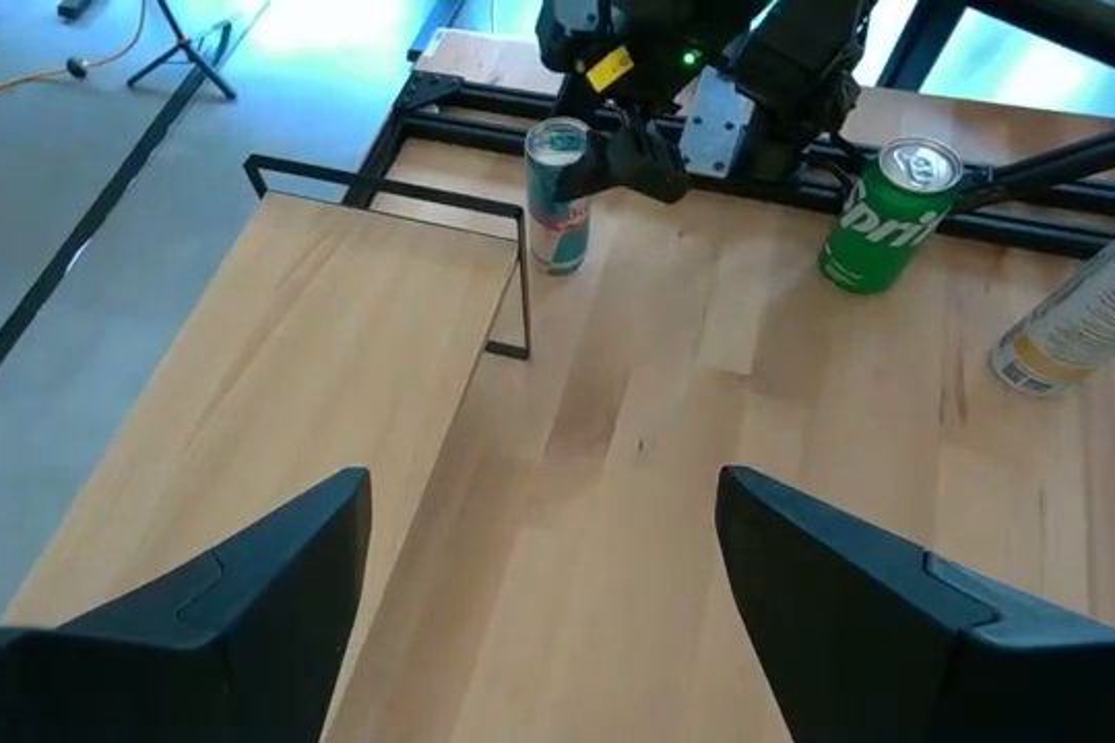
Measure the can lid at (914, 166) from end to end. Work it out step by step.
Actual size ≈ 5.5 cm
Endpoints: (880, 166), (961, 166)
Size in pixels = 961 - 880 = 81 px
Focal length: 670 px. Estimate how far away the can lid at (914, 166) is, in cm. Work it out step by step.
Distance = focal length * actual size / size in pixels = 670 * 5.5 / 81 = 45.5 cm
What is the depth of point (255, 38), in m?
2.23
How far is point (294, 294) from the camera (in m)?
0.44
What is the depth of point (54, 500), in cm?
146.1
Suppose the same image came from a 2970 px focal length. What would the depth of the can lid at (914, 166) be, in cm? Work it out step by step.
Distance = focal length * actual size / size in pixels = 2970 * 5.5 / 81 = 201.7 cm
